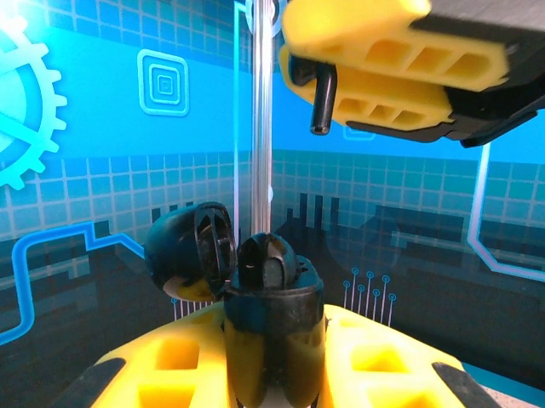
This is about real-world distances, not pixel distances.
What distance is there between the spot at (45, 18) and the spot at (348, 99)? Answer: Approx. 54 centimeters.
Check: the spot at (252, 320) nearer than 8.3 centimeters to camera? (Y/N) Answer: Y.
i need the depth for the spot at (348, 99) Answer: Approx. 12 centimeters.
